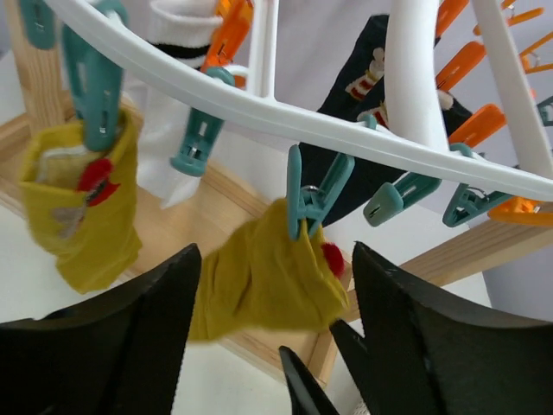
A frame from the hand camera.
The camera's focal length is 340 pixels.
> Measured only along the gripper's pointing direction, how far away from the fingertips is the navy sock at (350, 107)? Answer in centimeters. Round it.
22 centimeters
> Which way is the teal peg at (311, 194), left or right of the gripper jaws?
right
> Is the gripper going to be short of the teal peg at (311, 194) even after moving 2 centimeters in the direction it points?
yes
> Lateral shift needed to align the end effector with the navy sock at (350, 107)? Answer in centimeters. Round it.
8 centimeters right
